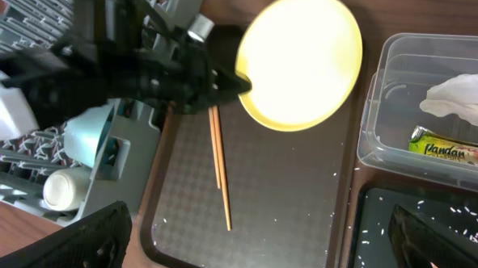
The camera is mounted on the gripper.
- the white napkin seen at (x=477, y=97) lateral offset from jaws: 25.1cm to the right
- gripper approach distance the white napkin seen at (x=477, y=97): 21.6cm
